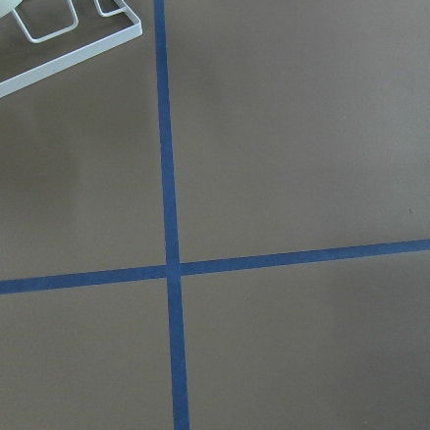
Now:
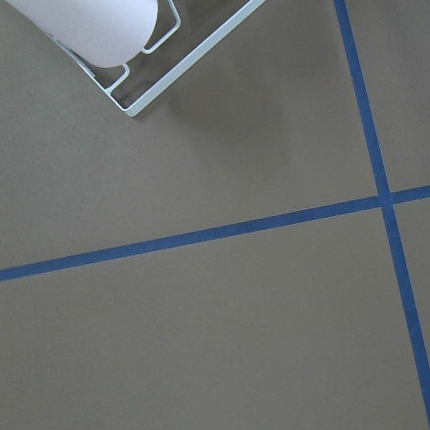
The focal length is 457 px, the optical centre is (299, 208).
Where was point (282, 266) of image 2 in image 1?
[31, 338]
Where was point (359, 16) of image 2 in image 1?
[179, 90]
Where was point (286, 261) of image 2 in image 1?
[37, 332]
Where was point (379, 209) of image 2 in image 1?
[164, 280]
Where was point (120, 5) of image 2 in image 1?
out of view
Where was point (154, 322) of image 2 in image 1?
out of view
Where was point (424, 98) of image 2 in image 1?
[231, 174]
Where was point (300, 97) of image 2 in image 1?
[100, 155]
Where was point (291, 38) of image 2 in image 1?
[103, 98]
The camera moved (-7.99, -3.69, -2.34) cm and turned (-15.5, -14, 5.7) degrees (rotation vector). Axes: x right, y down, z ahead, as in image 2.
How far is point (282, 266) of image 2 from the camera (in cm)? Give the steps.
Same point in image 1: (31, 338)
Lens distortion: small
Without the rotation = (31, 338) rotated by (15.5, 14, -5.7) degrees = (179, 222)
Disparity in x = 179 − 282 = -103 px
Pixels from centre = 179 − 299 = -120 px
Depth = (focal length × move right − pixels from centre × move ahead) ÷ disparity = (457 × (-7.99) − (-120) × (-2.34)) ÷ (-103) = (-3651.43 − 280.8) ÷ (-103) = -3932.23 ÷ (-103) = 38.2 cm
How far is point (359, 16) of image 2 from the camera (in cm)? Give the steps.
Same point in image 1: (179, 90)
Lens distortion: small
Without the rotation = (179, 90) rotated by (15.5, 14, -5.7) degrees = (269, -40)
Disparity in x = 269 − 359 = -90 px
Pixels from centre = 269 − 299 = -30 px
Depth = (focal length × move right − pixels from centre × move ahead) ÷ disparity = (457 × (-7.99) − (-30) × (-2.34)) ÷ (-90) = (-3651.43 − 70.2) ÷ (-90) = -3721.63 ÷ (-90) = 41.4 cm
